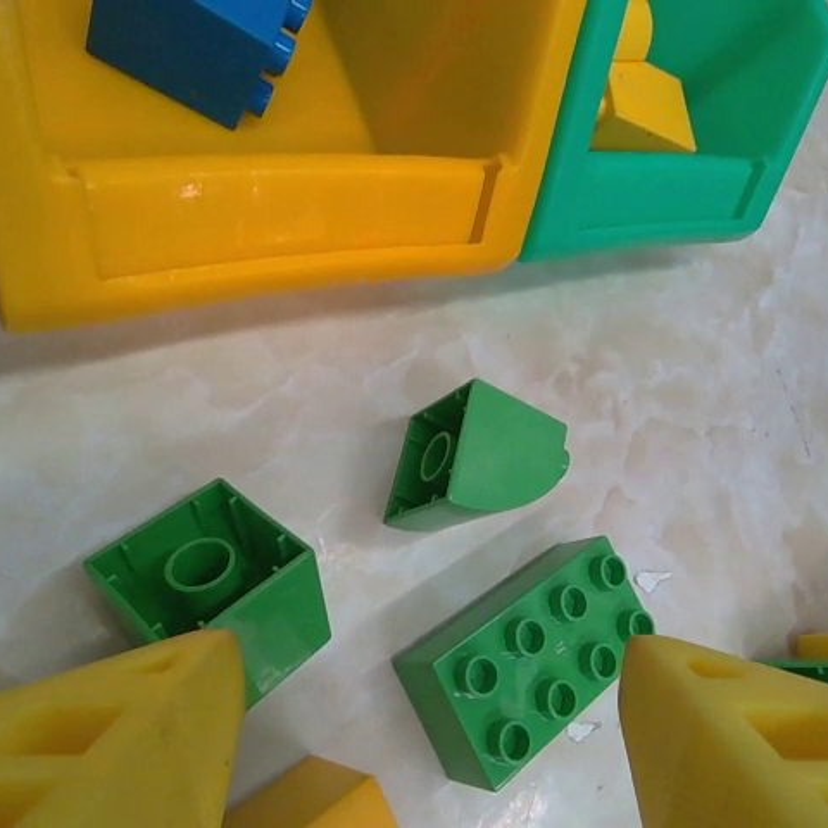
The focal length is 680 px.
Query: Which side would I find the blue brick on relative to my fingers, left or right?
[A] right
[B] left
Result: [B]
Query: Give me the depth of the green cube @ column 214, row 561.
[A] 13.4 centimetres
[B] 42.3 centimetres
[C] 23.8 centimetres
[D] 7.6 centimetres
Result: [A]
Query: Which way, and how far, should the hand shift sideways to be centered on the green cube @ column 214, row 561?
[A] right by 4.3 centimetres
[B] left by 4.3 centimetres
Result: [B]
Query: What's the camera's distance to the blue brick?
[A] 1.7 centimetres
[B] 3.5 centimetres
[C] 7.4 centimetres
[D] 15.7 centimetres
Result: [D]
